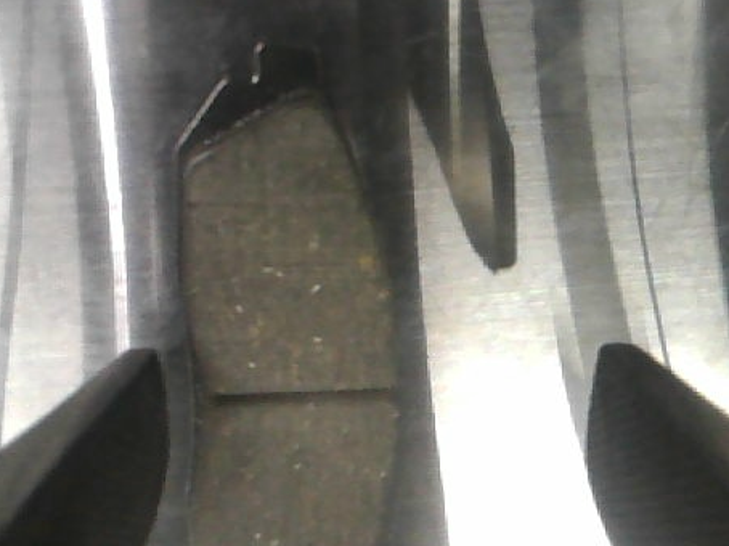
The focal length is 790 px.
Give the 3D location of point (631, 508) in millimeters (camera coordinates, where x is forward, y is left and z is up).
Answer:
(104, -34, -30)

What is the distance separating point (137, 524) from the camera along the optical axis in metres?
0.109

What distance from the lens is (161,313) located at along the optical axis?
0.470 ft

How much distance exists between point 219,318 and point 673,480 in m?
0.075

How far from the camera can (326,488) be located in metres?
0.144

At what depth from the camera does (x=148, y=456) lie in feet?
0.372

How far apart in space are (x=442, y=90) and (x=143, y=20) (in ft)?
0.171

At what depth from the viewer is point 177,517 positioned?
0.506 ft

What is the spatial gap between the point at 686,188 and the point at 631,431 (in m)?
0.067

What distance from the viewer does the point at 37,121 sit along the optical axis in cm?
13.6

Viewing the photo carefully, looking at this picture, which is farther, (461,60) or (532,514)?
(532,514)

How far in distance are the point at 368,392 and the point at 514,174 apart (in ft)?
0.155

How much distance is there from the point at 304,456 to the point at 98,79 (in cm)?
7.4

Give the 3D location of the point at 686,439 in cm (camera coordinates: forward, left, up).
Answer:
(8.7, -3.5, -1.8)

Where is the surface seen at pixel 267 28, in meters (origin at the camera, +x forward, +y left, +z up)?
(0.132, 0.017, 0.042)

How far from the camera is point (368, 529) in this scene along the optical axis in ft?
0.488

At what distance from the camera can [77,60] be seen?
0.132 meters

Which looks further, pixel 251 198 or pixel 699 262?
pixel 699 262

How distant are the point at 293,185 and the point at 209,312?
26 millimetres

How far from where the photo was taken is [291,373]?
0.138 meters
